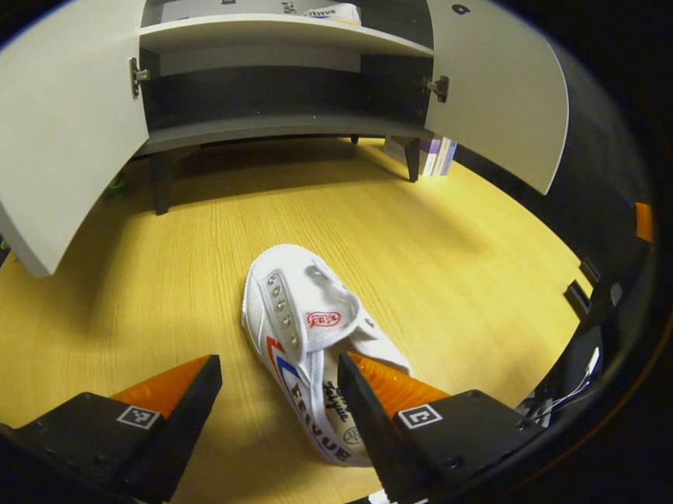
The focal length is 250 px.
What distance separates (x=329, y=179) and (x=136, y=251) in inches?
13.52

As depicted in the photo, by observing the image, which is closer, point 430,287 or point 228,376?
point 228,376

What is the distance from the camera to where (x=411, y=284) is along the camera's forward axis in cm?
27.8

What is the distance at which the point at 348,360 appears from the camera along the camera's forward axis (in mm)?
137

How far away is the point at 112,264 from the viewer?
21.6cm

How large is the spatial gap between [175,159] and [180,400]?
1.078ft

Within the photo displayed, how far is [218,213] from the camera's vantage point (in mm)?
319

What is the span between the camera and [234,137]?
0.803 ft

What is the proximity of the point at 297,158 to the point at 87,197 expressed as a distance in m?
0.438

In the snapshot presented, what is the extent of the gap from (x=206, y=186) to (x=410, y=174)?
38.8 cm

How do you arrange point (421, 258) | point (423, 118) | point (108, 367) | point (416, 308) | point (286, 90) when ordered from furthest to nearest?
point (286, 90), point (423, 118), point (421, 258), point (416, 308), point (108, 367)

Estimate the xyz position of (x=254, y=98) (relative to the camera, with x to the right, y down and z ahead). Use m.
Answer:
(-0.155, -0.376, 0.418)

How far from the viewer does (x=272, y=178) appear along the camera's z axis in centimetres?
41.0

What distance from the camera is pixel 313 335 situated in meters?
0.144

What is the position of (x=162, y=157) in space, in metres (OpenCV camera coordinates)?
(-0.225, -0.146, 0.249)

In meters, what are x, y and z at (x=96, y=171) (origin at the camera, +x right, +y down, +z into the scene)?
(-0.172, -0.069, 0.109)

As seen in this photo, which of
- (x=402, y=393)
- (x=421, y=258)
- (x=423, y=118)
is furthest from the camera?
(x=423, y=118)

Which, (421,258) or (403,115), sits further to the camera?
(403,115)

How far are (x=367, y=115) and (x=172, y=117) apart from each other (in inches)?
14.62

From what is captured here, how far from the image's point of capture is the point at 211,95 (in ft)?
1.211

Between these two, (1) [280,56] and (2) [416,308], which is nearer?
(2) [416,308]

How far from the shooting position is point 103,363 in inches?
5.20

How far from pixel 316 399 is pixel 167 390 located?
8.5 cm
